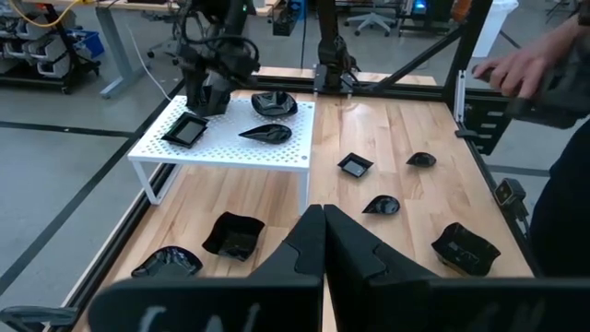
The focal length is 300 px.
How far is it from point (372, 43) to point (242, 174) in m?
3.310

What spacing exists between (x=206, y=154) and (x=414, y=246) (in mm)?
409

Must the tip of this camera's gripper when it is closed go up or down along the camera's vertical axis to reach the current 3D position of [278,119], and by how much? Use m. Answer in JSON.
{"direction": "up", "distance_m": 0.118}

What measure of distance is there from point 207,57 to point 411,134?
559 mm

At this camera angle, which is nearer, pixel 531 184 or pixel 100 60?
pixel 531 184

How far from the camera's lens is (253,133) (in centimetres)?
53.1

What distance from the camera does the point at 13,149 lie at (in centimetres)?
201.8

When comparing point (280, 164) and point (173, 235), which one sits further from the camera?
point (173, 235)

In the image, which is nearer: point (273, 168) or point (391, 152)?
point (273, 168)

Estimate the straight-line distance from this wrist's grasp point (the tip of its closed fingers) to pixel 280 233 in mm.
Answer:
461

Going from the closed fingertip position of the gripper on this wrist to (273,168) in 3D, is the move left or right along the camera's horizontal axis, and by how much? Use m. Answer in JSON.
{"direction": "left", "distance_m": 0.051}

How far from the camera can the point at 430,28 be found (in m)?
3.643

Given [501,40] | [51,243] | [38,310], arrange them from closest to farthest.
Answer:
[38,310] → [51,243] → [501,40]

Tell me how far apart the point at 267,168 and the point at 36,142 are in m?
2.395

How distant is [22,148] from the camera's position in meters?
2.028

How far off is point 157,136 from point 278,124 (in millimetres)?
226

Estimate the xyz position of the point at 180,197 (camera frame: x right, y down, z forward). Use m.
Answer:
(-0.245, 0.060, 0.621)

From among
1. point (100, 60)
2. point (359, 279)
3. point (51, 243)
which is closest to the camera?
point (359, 279)

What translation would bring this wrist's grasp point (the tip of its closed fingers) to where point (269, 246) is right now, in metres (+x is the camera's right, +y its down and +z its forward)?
(-0.060, 0.121, 0.427)

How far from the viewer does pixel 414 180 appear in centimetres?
67.2

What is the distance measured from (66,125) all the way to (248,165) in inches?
95.69

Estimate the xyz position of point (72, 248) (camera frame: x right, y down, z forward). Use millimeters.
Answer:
(-1110, 392, 1455)

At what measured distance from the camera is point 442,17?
358.6cm

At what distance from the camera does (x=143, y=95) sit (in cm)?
260.2

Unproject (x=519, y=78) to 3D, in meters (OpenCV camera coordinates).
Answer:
(0.319, -0.129, 0.424)

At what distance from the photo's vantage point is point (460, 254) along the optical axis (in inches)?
19.64

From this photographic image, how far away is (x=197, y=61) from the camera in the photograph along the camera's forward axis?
0.490 metres
